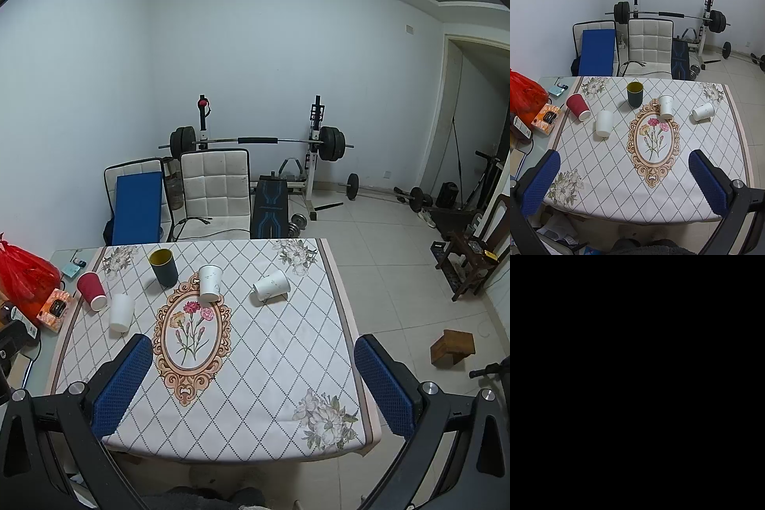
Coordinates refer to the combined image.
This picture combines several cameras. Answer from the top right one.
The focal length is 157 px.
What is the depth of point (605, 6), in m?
2.009
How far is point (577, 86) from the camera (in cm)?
86.8
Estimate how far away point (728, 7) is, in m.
1.665
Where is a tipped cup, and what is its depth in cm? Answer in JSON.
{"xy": [703, 111], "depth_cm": 62.5}
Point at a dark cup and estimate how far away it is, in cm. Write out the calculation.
Position in the image: (634, 94)
Edges: (633, 81), (637, 108)
Size in pixels = sqrt((637 - 633)^2 + (108 - 81)^2) = 27 px
True size: about 12.5 cm
Distance from the camera = focal length * true size / size in pixels = 157 * 12.5 / 27 = 72.7 cm
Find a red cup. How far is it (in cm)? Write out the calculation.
Position in the image: (577, 106)
Edges: (571, 95), (586, 119)
Size in pixels = sqrt((586 - 571)^2 + (119 - 95)^2) = 28 px
True size: about 13.0 cm
Distance from the camera = focal length * true size / size in pixels = 157 * 13.0 / 28 = 72.9 cm
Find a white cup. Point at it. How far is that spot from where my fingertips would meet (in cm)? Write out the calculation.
Where the fingertips would meet: pixel (623, 145), depth: about 13.1 cm
White cup: pixel (604, 123), depth: about 62.6 cm
Ahead = object depth - fingertip depth = 62.6 - 13.1 = 49.5 cm
Right of the fingertips: about -7.6 cm
Down from the fingertips: about 4.0 cm
Distance = sqrt(ahead^2 + right^2 + down^2) = sqrt(49.5^2 + (-7.6)^2 + 4.0^2) = 50.2 cm
